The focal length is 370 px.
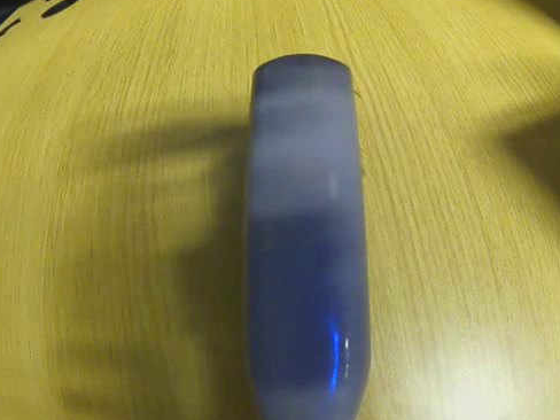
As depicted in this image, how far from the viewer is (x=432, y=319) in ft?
0.42

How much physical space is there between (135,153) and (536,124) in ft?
0.66

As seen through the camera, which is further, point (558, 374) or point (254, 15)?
point (254, 15)

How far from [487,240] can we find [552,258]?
0.04 m

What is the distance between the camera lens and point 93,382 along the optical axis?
0.13m

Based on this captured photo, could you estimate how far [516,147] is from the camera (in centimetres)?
15.3

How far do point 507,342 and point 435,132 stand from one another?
111 millimetres

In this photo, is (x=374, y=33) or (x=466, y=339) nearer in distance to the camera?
(x=466, y=339)

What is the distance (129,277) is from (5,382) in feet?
0.35

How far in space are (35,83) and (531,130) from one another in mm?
296

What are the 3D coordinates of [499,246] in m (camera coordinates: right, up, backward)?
(0.094, -0.014, -0.137)

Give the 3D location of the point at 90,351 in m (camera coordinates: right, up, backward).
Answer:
(-0.086, -0.065, -0.135)

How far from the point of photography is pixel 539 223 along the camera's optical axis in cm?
13.9

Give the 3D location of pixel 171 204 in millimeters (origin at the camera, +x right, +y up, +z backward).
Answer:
(-46, 4, -153)

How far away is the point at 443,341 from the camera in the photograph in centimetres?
12.6

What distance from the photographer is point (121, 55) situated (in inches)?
7.58

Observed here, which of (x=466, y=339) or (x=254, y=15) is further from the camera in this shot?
(x=254, y=15)

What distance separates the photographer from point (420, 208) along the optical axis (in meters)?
0.14

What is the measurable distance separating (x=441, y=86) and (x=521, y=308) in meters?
0.13

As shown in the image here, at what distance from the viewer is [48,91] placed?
188 mm

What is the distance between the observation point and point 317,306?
0.08m
